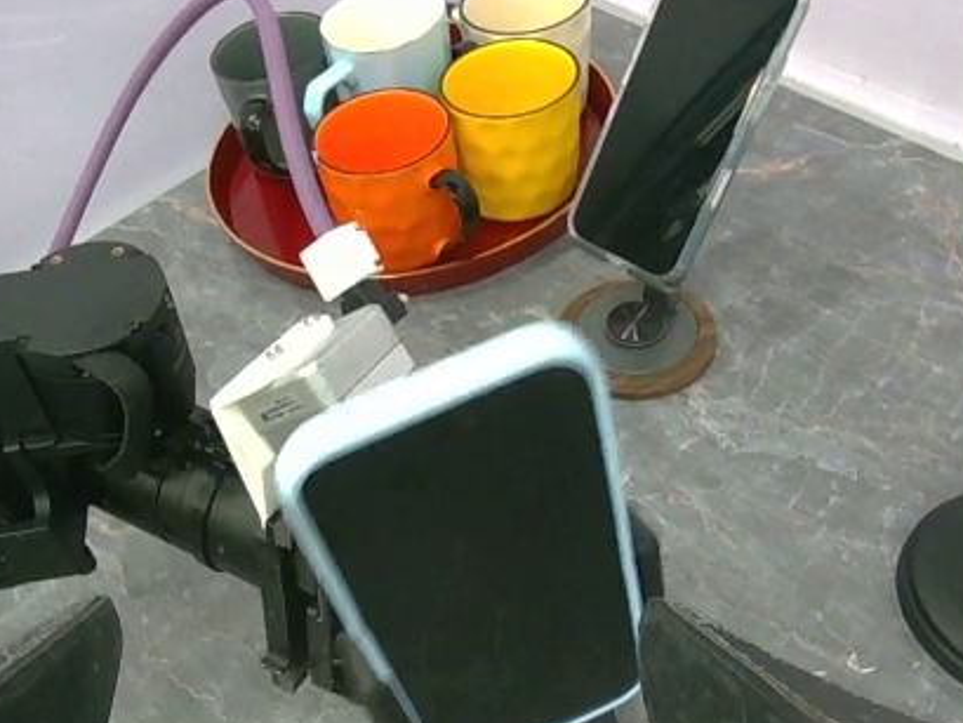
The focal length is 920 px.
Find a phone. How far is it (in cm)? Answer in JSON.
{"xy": [453, 500], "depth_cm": 21.0}
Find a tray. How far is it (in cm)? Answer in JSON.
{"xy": [255, 206], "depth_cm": 68.1}
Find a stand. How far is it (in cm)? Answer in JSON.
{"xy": [653, 335], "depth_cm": 53.4}
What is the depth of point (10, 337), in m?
0.300
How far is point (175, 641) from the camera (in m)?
0.488
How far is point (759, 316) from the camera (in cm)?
54.3
